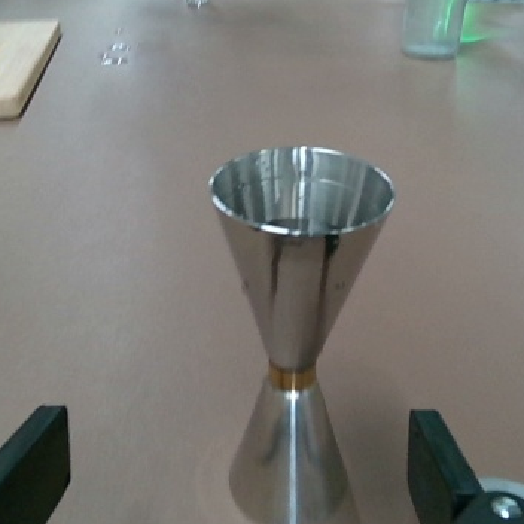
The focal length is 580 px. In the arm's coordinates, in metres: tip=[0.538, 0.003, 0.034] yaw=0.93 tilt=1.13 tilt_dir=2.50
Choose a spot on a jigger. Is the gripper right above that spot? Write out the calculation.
Jigger: pixel (299, 270)
Spot straight below the gripper: (247, 516)
Gap right in the picture: about 0.016 m
Gap up in the picture: about 0.008 m
Picture right, in the arm's axes = (cos(yaw), sin(yaw)) = (cos(0.93), sin(0.93)) = (0.598, 0.802)
Picture up, in the arm's axes = (-sin(yaw), cos(yaw)) = (-0.802, 0.598)
Move = gap right * picture right + gap up * picture up = 0.016 * (0.598, 0.802) + 0.008 * (-0.802, 0.598) = (0.003, 0.018) m
New position = tip + move = (0.538, 0.003) + (0.003, 0.018) = (0.541, 0.021) m
Distance to move = sqrt(0.003^2 + 0.018^2) = 0.018 m
Lined up (within 0.02 m)? 0.018 < 0.02, so yes
